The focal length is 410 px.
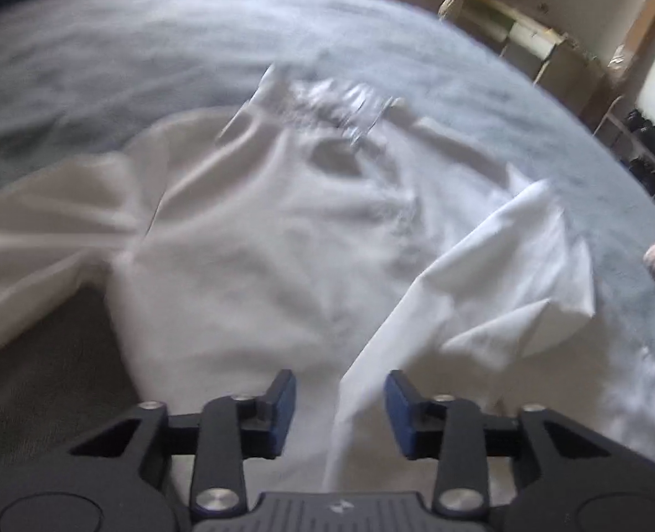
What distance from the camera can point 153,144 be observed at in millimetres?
311

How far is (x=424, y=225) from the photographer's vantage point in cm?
34.0

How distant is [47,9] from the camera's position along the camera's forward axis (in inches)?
21.07

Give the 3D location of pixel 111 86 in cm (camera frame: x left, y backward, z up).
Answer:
(24.4, -38.8, 20.3)

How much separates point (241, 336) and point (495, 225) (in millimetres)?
264

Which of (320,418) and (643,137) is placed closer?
(320,418)

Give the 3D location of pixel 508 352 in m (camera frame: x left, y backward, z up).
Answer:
(-0.118, -0.247, -0.056)

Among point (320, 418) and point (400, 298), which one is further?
point (400, 298)

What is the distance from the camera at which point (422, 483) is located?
0.185 m

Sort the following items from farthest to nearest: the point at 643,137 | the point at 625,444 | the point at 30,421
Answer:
the point at 643,137, the point at 625,444, the point at 30,421

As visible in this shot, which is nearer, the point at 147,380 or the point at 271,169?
the point at 147,380

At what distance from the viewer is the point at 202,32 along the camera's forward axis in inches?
21.75

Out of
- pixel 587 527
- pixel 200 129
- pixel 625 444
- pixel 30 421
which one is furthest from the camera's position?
pixel 200 129

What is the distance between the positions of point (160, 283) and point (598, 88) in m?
2.151

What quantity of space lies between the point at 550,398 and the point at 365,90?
0.416 m

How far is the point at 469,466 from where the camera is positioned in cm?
6.7

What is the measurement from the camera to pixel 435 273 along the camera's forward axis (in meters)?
0.289

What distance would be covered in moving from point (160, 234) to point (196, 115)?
15.4 cm

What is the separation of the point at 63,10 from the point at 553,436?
0.880 meters

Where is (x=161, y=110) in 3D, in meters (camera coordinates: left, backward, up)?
(0.169, -0.376, 0.159)

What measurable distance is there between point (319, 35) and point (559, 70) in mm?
1455

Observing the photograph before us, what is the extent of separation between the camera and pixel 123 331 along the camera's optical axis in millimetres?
192

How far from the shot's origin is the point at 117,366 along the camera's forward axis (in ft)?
0.628
